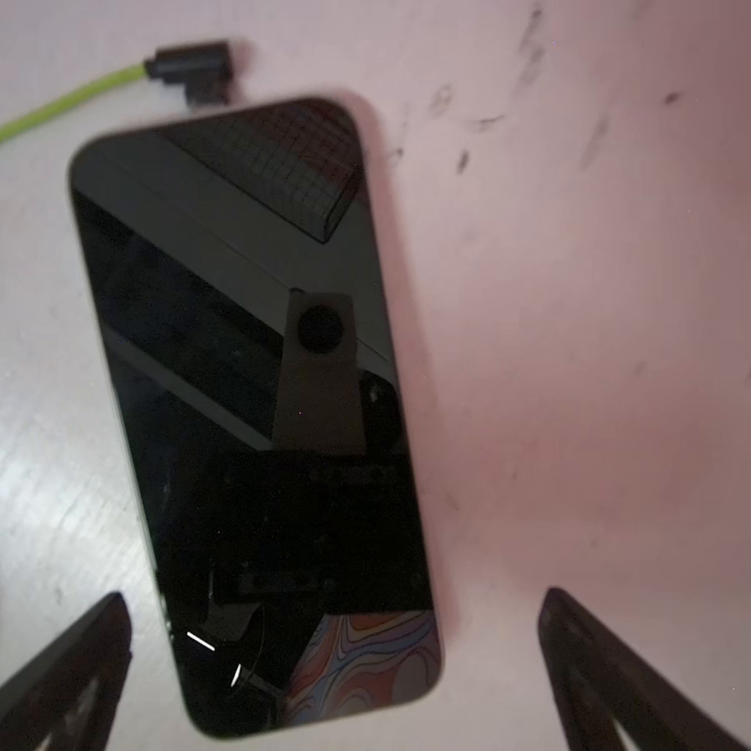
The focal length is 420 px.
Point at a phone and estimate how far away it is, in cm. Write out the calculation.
Pixel: (223, 207)
Edges: (205, 117), (329, 717)
Size in the image = sqrt((329 - 205)^2 + (717 - 117)^2) = 613 px
Real size ≈ 15.2 cm
Distance = focal length * real size / size in the image = 420 * 15.2 / 613 = 10.4 cm
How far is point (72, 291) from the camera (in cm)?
10.9
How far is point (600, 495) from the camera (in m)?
0.118
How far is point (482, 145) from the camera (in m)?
0.107
